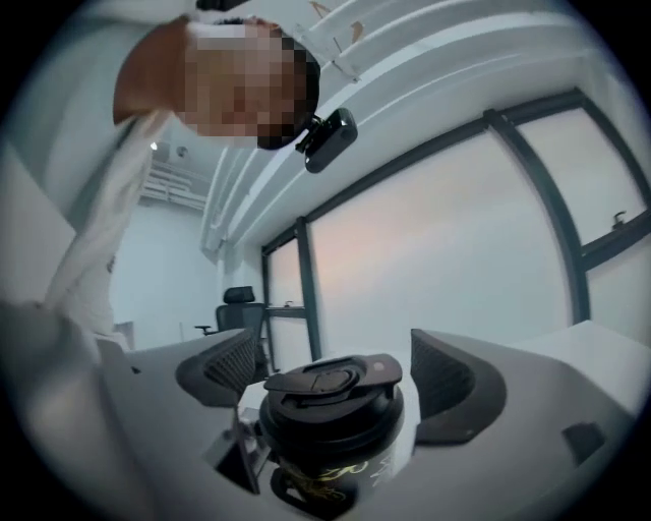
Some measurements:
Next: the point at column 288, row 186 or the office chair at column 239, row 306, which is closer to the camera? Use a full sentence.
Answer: The nearer to the camera, of the point at column 288, row 186 and the office chair at column 239, row 306, is the point at column 288, row 186.
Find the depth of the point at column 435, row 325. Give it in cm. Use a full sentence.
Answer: The z-distance from the camera to the point at column 435, row 325 is 69.3 cm.
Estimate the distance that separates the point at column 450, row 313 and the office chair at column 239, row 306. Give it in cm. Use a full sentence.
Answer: The 3D distance between the point at column 450, row 313 and the office chair at column 239, row 306 comes to 172.3 cm.
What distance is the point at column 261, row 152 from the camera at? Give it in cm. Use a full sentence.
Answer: The camera sees the point at column 261, row 152 at a depth of 96.0 cm.
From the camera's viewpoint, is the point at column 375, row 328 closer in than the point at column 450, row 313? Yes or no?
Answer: No
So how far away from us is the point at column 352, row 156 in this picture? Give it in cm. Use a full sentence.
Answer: The distance between the lens and the point at column 352, row 156 is 88.8 cm.
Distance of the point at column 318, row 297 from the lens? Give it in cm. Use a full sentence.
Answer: The point at column 318, row 297 is at a depth of 137.5 cm.
